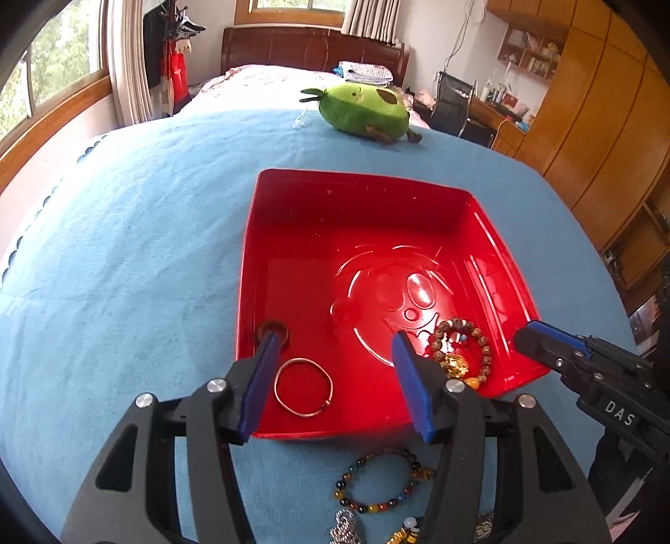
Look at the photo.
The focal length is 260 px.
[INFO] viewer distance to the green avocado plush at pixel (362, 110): 37.4 cm
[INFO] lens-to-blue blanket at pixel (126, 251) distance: 20.3 cm
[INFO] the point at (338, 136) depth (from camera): 40.0 cm
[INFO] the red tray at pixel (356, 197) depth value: 25.0 cm
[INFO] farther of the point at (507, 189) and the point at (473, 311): The point at (507, 189)
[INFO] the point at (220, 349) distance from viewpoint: 17.2 cm
